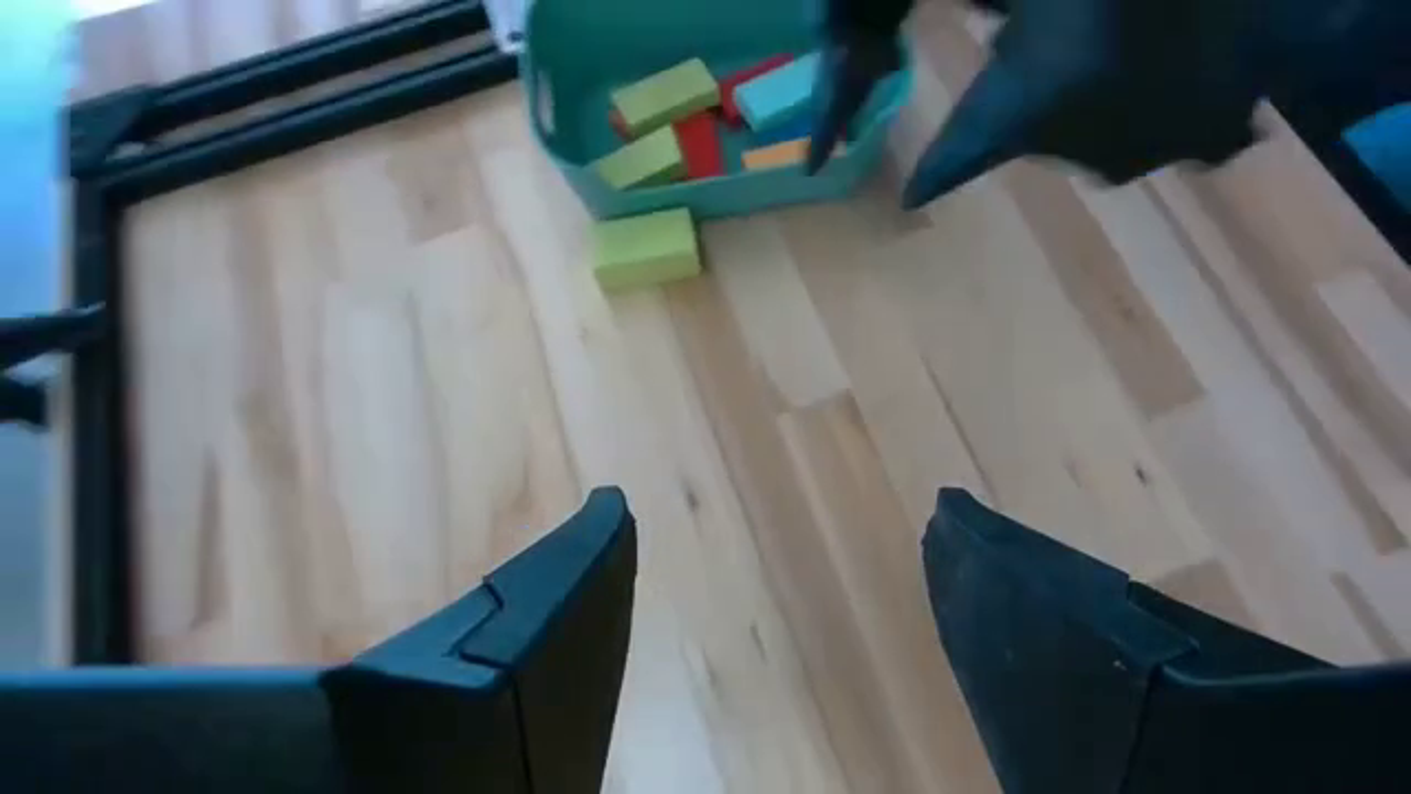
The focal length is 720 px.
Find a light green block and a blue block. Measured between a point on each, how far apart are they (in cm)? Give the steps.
Light green block: pixel (644, 245), depth ~ 40.3 cm
Blue block: pixel (772, 98), depth ~ 43.7 cm
Offset in the image plane ~ 12.4 cm
Depth offset = 43.7 - 40.3 = 3.4 cm
Distance = sqrt(offset in the image plane**2 + depth offset**2) = sqrt(12.4**2 + 3.4**2) = 12.9 cm
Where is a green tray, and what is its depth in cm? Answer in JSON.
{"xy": [600, 43], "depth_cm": 44.6}
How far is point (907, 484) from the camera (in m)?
0.376
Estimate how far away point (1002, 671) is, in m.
0.082
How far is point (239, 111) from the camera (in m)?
0.491
